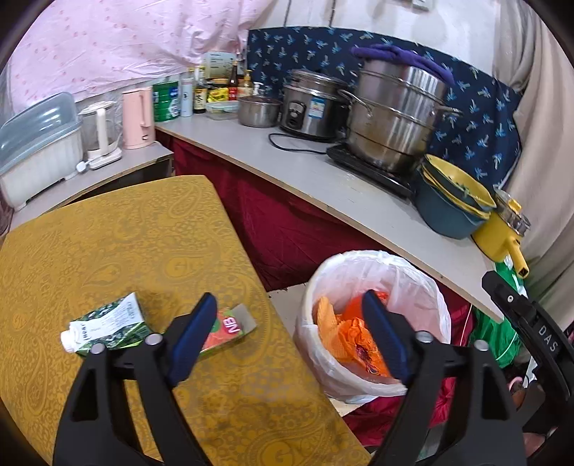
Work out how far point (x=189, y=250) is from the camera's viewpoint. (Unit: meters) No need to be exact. 0.34
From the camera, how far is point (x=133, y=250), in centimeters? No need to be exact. 31
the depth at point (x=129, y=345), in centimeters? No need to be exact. 17
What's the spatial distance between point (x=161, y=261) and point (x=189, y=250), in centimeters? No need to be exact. 5
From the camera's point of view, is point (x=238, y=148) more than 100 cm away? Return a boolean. false
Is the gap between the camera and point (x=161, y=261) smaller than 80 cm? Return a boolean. true
